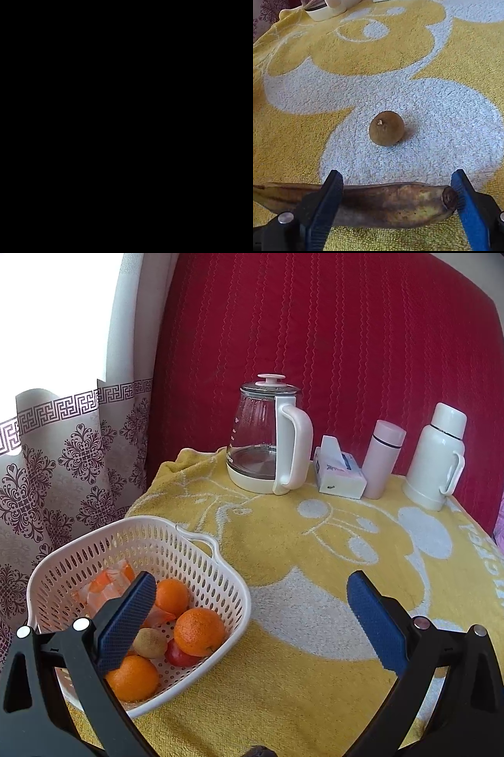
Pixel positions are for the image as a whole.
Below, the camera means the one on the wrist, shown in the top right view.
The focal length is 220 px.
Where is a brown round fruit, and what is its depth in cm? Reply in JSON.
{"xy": [385, 128], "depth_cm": 16.4}
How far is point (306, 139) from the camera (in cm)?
20.4
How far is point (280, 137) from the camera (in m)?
0.216
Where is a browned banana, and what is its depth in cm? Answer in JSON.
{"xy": [384, 204], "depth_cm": 10.7}
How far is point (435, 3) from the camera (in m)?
0.337
